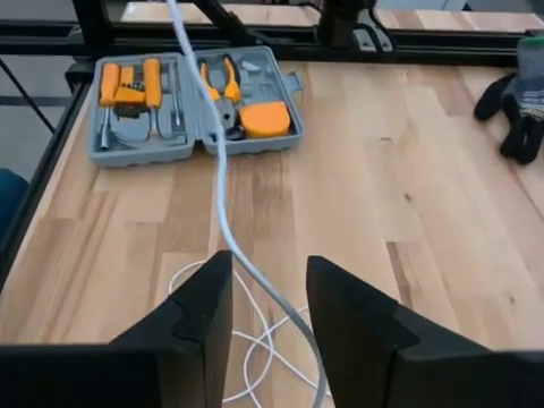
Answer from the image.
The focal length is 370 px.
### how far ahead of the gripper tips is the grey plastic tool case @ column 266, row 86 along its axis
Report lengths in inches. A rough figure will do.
That'd be 16 in.

